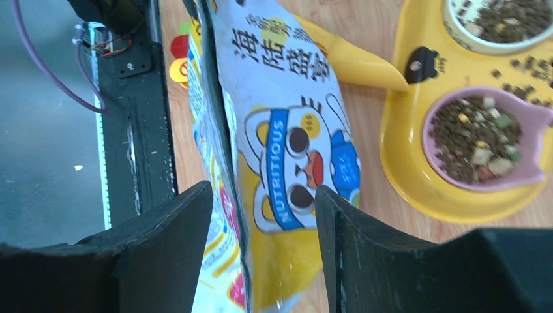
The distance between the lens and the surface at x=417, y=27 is 37.9 centimeters.
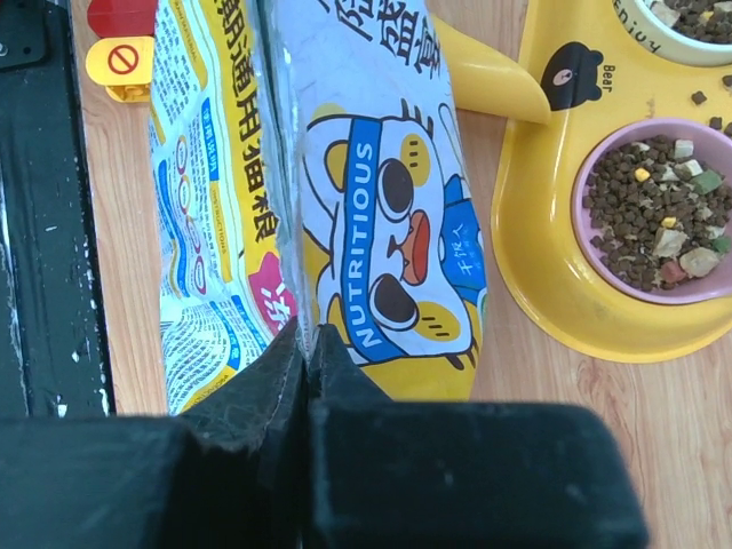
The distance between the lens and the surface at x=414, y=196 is 20.9 centimeters.
